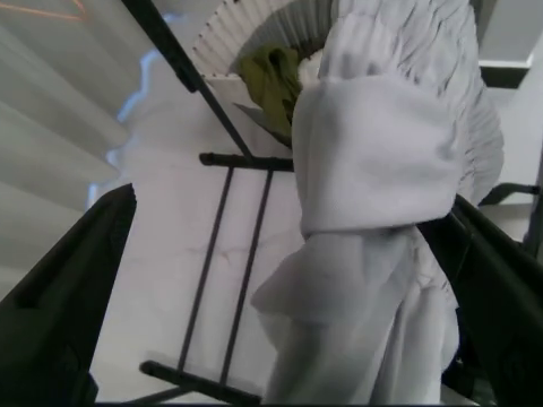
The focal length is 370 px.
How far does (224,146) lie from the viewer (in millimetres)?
1318

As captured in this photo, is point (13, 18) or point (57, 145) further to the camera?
point (57, 145)

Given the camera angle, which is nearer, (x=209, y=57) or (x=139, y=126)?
(x=209, y=57)

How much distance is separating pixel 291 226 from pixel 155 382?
2.107ft

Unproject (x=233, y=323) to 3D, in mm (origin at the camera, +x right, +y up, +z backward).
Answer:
(-115, -366, -1098)

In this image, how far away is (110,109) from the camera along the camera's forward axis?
136.3cm

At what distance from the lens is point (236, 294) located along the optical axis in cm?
113.1

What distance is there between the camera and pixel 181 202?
4.213 feet

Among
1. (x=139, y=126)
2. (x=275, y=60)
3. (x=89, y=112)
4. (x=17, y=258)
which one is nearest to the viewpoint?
(x=275, y=60)

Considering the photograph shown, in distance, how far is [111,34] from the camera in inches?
52.15

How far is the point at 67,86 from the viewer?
44.42 inches

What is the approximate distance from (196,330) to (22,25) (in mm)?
1038

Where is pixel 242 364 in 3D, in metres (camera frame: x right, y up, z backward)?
(-0.084, -0.472, -1.059)

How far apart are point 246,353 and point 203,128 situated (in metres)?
0.807

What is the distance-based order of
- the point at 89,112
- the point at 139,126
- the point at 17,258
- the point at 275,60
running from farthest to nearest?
1. the point at 139,126
2. the point at 89,112
3. the point at 17,258
4. the point at 275,60

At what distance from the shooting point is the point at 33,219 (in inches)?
45.26

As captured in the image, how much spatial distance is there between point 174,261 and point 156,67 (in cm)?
85.2

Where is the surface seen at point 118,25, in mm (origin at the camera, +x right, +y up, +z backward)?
(-582, 679, -1345)

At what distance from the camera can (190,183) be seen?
4.268 ft

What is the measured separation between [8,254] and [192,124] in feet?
2.485

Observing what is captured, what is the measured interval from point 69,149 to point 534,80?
146.1 cm

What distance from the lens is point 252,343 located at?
1.071 metres
